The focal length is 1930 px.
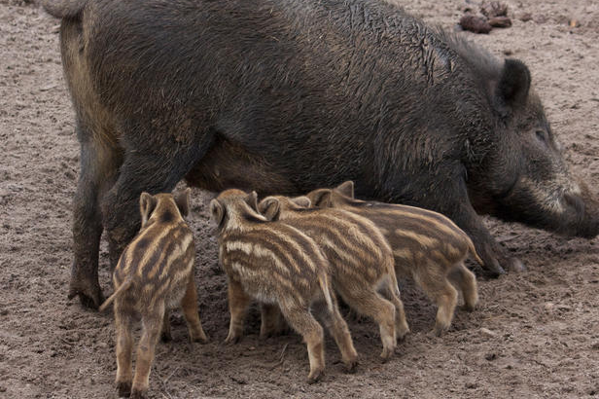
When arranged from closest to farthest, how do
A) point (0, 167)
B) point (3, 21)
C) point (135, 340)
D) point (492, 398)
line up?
point (492, 398) < point (135, 340) < point (0, 167) < point (3, 21)

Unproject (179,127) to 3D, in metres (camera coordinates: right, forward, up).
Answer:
(-0.59, 9.55, 0.35)

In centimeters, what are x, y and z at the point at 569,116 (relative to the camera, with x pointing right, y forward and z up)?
(196, 1404, 60)

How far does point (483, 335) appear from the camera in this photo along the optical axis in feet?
30.5

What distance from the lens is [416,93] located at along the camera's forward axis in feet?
33.2

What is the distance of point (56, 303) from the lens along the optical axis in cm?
1022

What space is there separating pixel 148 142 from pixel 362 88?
1190mm

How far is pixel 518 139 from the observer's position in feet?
36.0

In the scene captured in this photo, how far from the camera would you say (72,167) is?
42.6ft

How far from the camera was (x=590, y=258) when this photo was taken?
11.0 m

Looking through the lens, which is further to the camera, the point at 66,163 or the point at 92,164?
the point at 66,163

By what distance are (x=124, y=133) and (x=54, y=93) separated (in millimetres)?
5370

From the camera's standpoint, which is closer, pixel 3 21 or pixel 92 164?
pixel 92 164

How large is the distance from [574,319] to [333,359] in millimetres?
1290

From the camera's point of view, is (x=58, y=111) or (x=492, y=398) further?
(x=58, y=111)

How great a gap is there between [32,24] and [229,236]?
325 inches

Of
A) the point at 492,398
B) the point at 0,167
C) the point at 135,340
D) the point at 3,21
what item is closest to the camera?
the point at 492,398

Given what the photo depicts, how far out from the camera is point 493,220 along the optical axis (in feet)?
41.1

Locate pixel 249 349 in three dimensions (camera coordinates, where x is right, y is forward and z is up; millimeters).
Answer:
(-242, 9350, -726)

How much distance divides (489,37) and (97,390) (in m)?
8.48

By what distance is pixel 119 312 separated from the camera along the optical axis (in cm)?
834

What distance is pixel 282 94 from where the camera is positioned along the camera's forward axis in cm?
973

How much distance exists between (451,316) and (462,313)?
415mm
